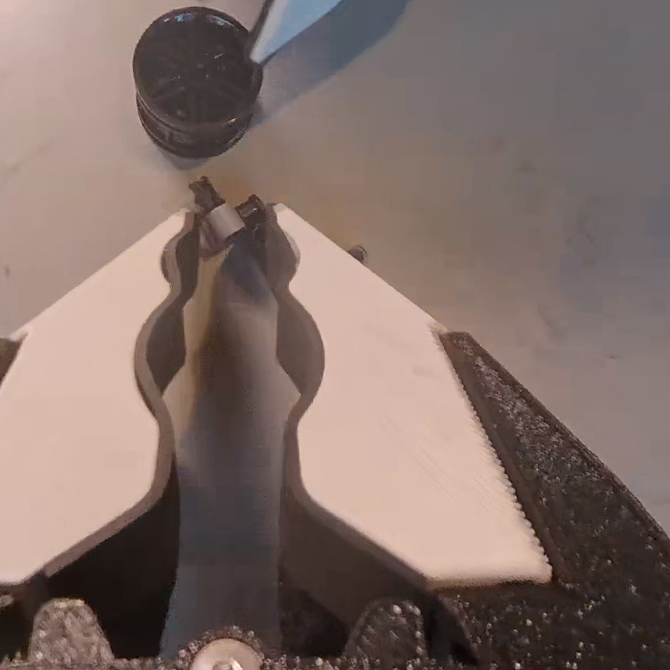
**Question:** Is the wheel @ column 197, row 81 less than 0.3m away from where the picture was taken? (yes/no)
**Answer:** Yes.

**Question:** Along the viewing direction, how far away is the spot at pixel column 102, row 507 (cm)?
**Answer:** Approximately 7cm.

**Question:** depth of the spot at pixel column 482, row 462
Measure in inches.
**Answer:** Approximately 3in.

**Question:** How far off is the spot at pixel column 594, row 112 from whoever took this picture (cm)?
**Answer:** Approximately 19cm.

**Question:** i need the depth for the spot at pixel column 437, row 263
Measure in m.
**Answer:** Approximately 0.17m.

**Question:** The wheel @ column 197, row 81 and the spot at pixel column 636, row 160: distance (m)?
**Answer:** Approximately 0.13m.

